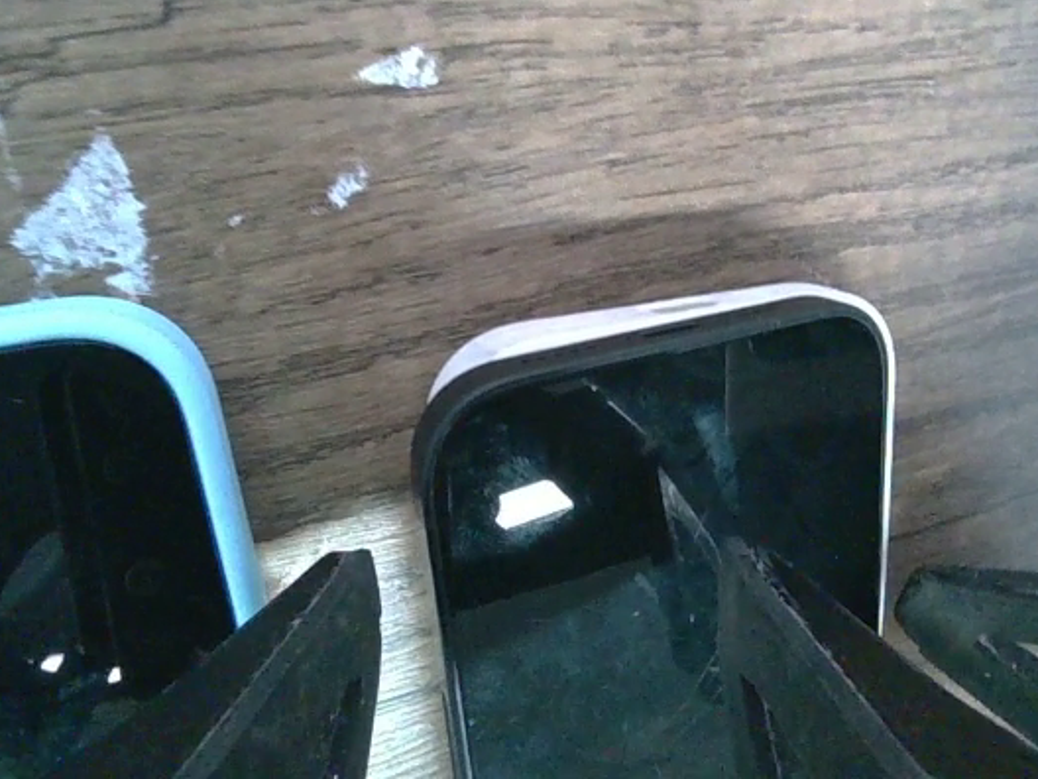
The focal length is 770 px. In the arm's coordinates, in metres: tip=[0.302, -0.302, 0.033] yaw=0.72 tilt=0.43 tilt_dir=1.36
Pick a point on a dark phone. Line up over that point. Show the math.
Dark phone: at (67, 591)
Spot straight below the gripper: (534, 572)
Error right in the picture ≈ -0.055 m
Error up in the picture ≈ 0.004 m
Picture right, in the arm's axes = (cos(yaw), sin(yaw)) = (cos(0.72), sin(0.72)) = (0.752, 0.659)
Picture up, in the arm's axes = (-sin(yaw), cos(yaw)) = (-0.659, 0.752)
Move = error right · picture right + error up · picture up = -0.055 · (0.752, 0.659) + 0.004 · (-0.659, 0.752) = (-0.044, -0.033) m
New position = tip + move = (0.302, -0.302) + (-0.044, -0.033) = (0.258, -0.335) m
Distance to move = √((-0.044)² + (-0.033)²) = 0.055 m
Already lined up (within 0.02 m)? 0.055 ≥ 0.02, so no
